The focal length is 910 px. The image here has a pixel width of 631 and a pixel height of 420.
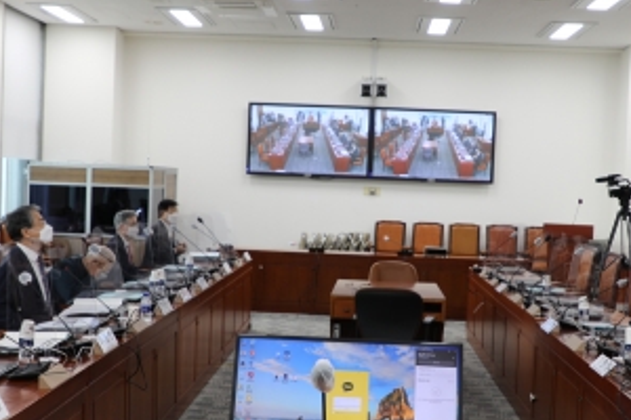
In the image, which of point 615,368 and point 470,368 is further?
point 470,368

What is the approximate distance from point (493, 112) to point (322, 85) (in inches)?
89.4

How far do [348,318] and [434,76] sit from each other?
245 inches

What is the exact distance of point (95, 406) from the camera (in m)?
3.73

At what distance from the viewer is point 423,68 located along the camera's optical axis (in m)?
12.0

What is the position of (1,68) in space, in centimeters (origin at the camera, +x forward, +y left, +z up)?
(1065, 359, 162)

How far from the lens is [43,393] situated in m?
3.13

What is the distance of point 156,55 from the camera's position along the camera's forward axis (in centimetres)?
1220

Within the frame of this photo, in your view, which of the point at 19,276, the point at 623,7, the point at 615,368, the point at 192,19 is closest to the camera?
the point at 615,368

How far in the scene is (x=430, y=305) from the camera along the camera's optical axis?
20.5 ft

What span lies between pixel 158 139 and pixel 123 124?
1.69 feet

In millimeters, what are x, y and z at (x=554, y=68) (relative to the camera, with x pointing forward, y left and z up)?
(11892, -3151, 1871)

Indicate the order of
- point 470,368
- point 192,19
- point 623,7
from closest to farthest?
point 470,368 < point 623,7 < point 192,19

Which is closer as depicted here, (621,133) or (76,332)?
(76,332)

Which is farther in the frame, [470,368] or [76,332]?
[470,368]

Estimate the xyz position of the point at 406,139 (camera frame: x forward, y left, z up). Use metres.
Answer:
(11.91, -1.21, 0.92)

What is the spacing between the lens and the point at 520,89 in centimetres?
1189

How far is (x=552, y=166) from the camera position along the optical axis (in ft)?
39.1

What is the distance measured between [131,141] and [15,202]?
1841mm

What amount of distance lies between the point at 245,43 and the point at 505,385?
702 centimetres

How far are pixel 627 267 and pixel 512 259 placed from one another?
3767mm

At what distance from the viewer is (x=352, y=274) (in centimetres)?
1020

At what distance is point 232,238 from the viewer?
1205 cm
